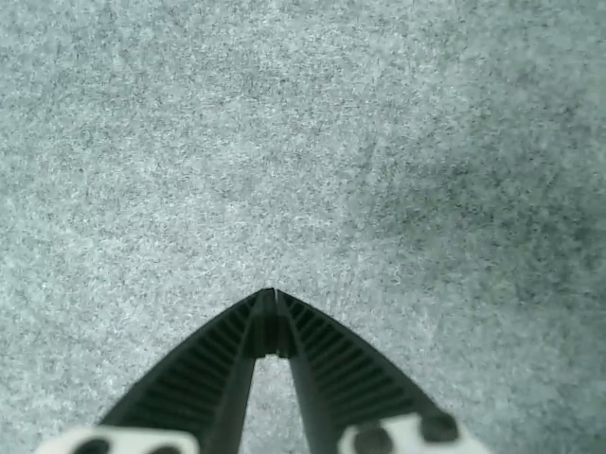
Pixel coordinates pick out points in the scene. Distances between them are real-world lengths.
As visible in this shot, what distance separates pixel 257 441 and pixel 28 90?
21.9 centimetres

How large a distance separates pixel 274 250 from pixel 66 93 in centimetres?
13.7

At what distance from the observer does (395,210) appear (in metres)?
0.202

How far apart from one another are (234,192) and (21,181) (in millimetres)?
118

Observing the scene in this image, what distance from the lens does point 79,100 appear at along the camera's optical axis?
0.223 m

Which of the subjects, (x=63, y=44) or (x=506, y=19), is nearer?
(x=506, y=19)

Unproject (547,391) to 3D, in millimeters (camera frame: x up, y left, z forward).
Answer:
(-75, -112, 196)

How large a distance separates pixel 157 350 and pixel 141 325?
0.050 ft

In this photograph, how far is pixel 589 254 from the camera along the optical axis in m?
0.191

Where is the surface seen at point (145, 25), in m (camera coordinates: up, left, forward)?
(0.102, 0.078, 0.215)

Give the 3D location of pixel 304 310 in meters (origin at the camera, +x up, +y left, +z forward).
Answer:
(-0.023, -0.001, 0.121)

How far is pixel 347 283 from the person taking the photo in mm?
207

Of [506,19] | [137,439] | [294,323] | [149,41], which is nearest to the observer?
[137,439]

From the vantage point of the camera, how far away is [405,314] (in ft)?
0.667

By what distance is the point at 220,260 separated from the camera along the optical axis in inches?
8.50

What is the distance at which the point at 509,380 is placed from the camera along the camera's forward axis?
0.198 m

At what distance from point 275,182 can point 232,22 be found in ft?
0.263

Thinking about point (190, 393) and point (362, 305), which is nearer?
point (190, 393)

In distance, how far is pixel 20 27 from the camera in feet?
0.740

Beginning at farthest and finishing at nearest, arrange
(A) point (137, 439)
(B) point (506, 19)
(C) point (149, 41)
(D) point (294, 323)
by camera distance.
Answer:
(C) point (149, 41) > (B) point (506, 19) > (D) point (294, 323) > (A) point (137, 439)

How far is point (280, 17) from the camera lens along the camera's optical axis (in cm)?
20.5

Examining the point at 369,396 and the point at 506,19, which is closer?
the point at 369,396

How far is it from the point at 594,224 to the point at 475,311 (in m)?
0.064
